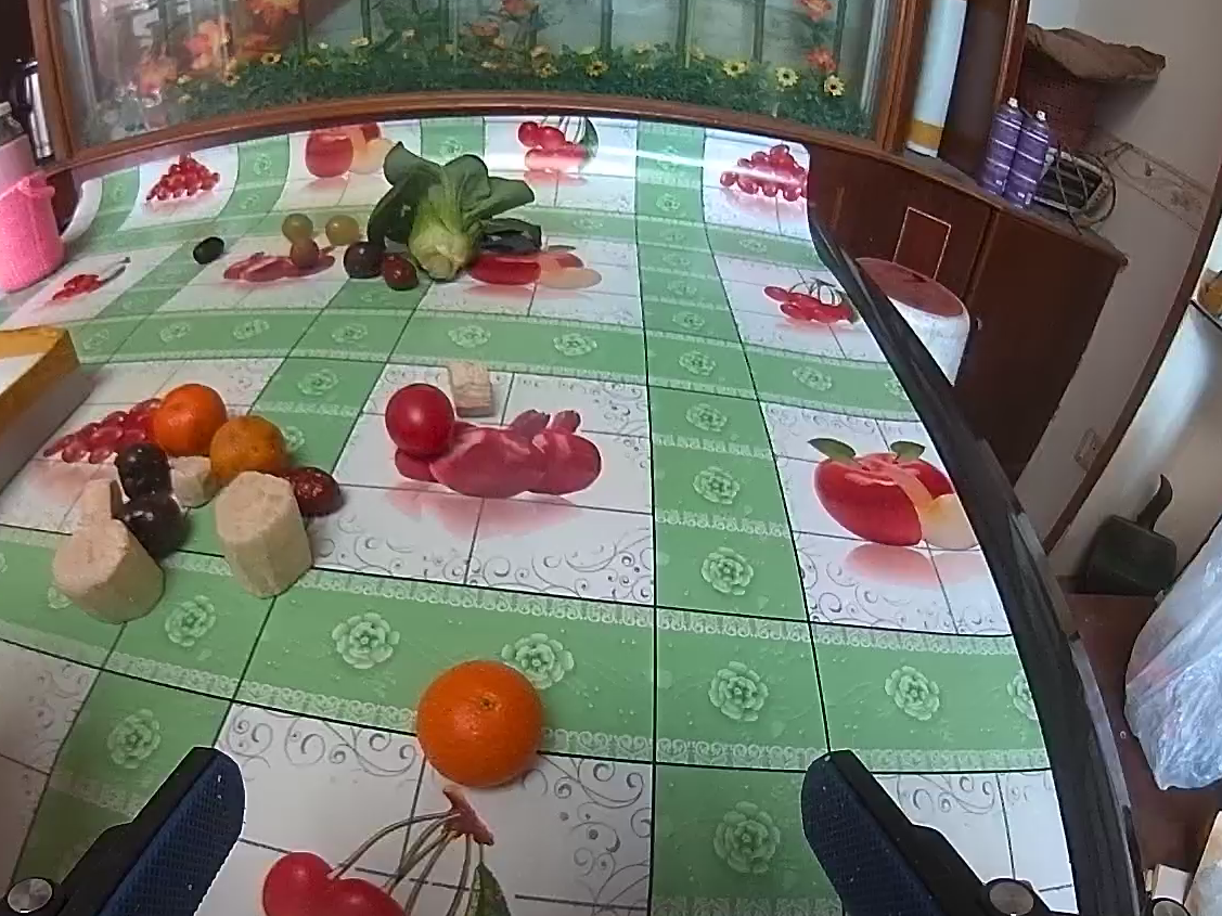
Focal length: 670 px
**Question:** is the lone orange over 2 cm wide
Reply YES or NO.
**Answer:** YES

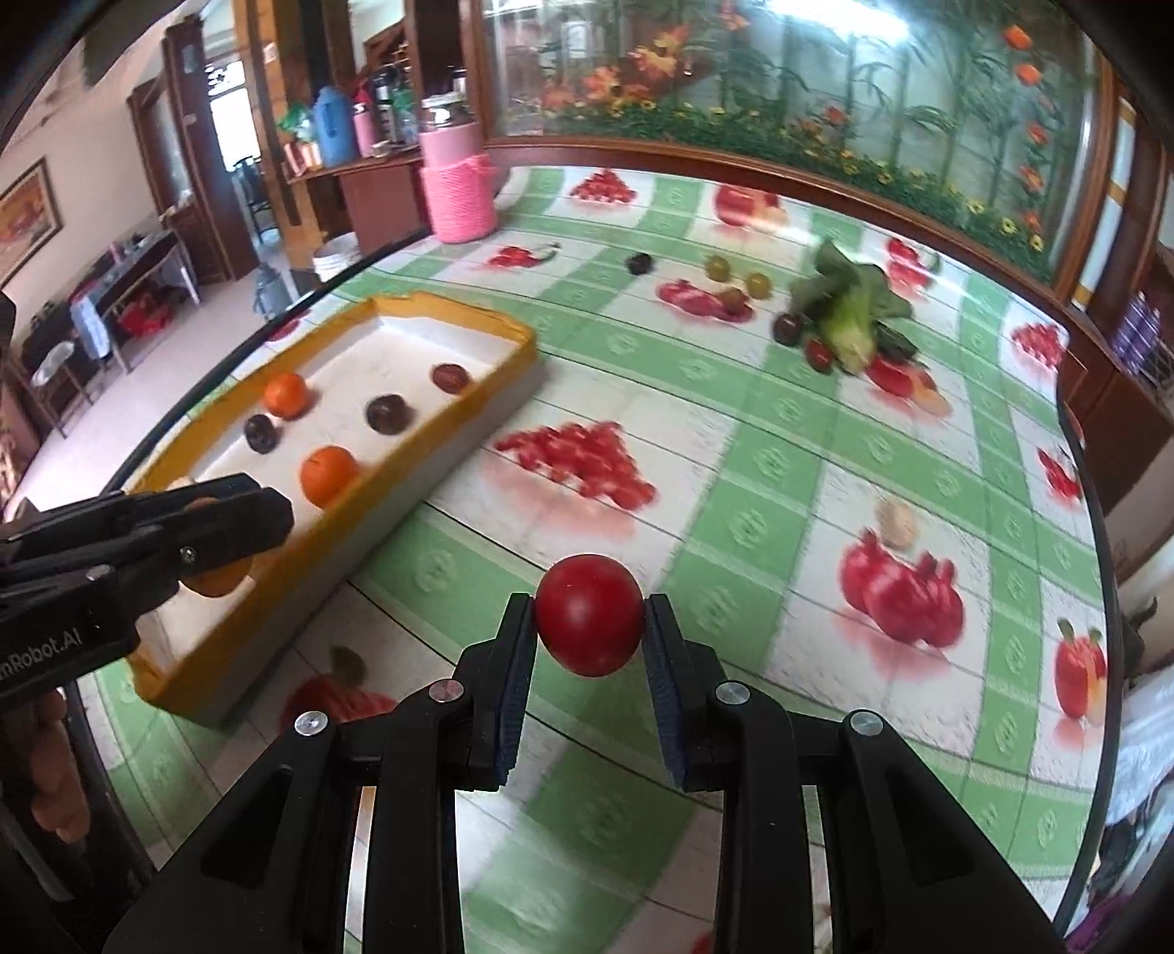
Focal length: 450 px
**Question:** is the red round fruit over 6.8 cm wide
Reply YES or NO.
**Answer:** NO

